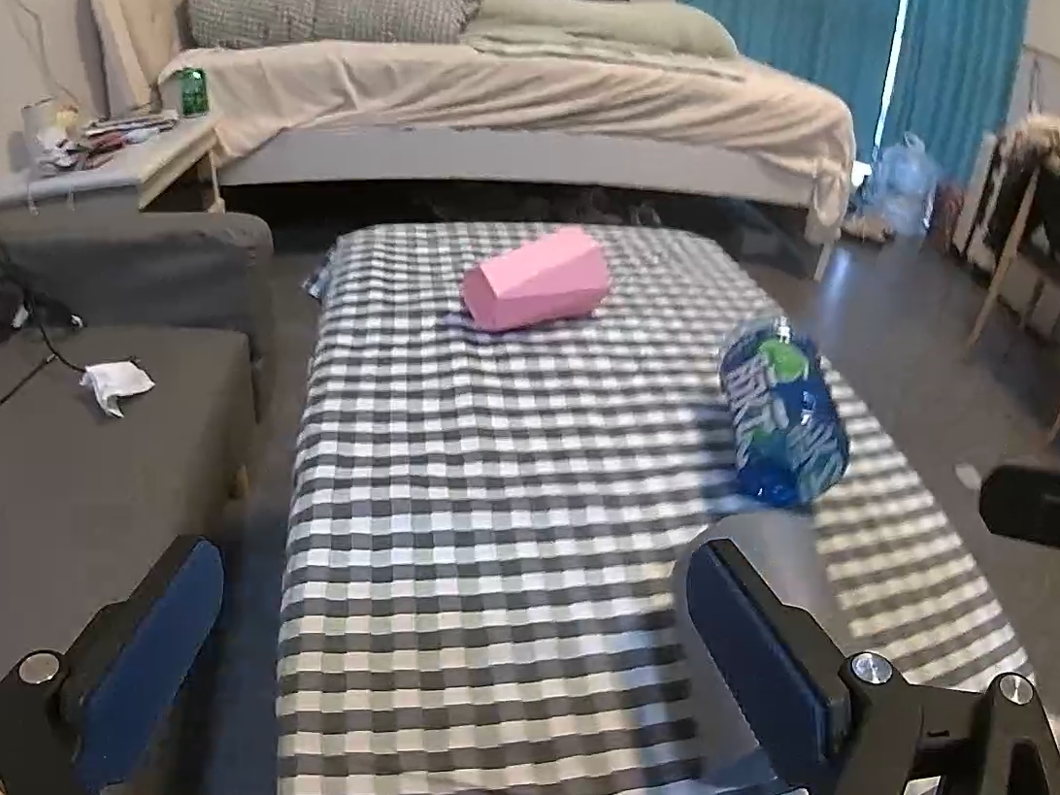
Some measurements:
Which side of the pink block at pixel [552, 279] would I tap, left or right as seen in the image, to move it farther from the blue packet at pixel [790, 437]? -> right
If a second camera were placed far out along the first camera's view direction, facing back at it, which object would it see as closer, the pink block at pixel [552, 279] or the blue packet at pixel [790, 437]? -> the pink block
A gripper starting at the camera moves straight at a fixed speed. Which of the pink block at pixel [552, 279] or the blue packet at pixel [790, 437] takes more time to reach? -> the pink block
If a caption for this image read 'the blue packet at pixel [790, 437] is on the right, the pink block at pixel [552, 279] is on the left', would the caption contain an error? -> no
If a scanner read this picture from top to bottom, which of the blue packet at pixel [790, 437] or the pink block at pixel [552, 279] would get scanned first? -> the pink block
